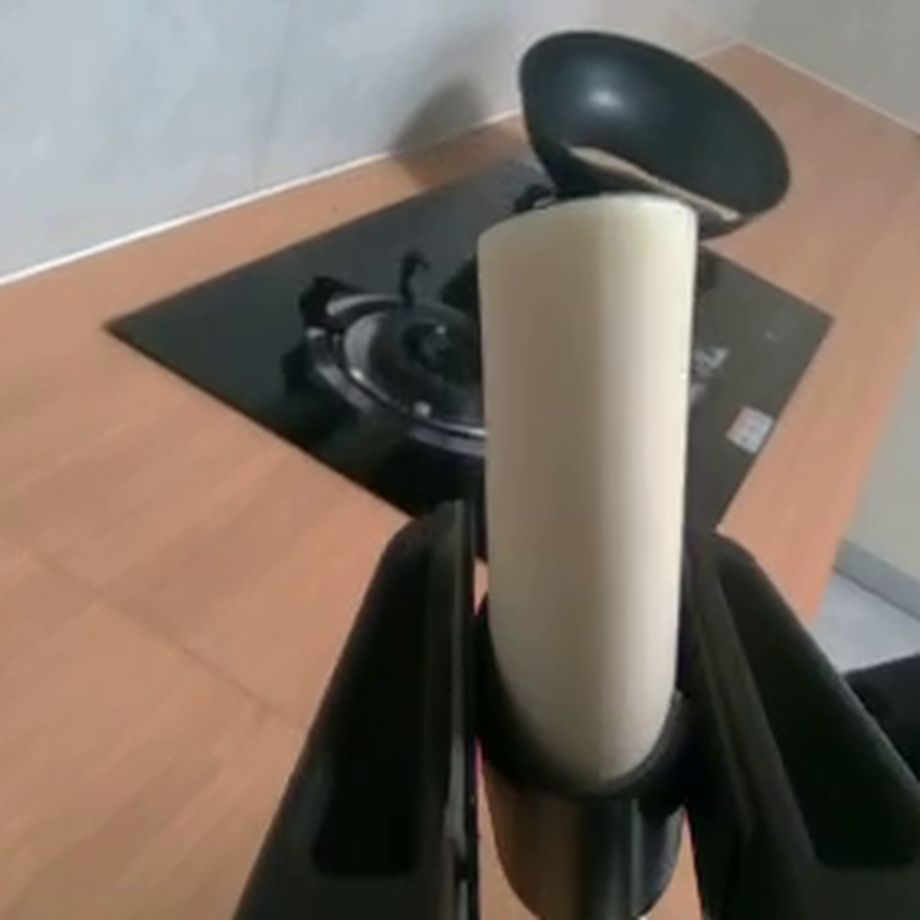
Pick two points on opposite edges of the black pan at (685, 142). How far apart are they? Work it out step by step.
Actual span ≈ 27.4 cm
Opposite edges: (522, 97), (790, 171)
Apparent span = √((790 - 522)² + (171 - 97)²) = 278 px
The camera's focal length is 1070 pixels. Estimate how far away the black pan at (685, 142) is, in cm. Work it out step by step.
Depth = focal length · actual span / apparent span = 1070 · 27.4 / 278 = 105.5 cm
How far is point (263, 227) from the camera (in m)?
0.843
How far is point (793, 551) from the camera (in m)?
0.772
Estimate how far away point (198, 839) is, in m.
0.449
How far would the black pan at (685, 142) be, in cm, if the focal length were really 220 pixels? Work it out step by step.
Depth = focal length · actual span / apparent span = 220 · 27.4 / 278 = 21.7 cm
